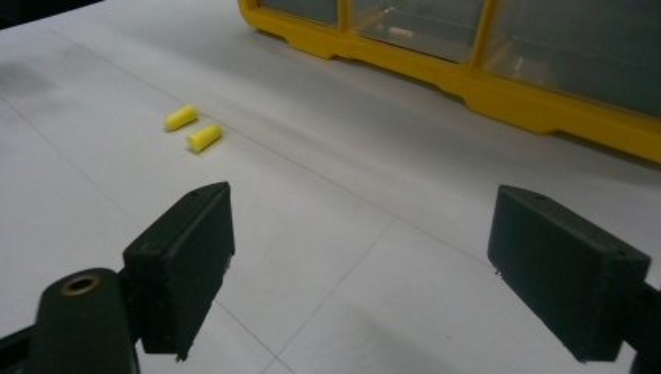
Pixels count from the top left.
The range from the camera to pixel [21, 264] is 18.0 centimeters.
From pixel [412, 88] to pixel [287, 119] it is 10.7 centimeters.
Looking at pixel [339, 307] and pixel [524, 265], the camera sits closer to pixel [524, 265].
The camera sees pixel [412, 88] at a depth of 27.9 centimeters.
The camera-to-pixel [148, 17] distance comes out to 42.6 centimeters.
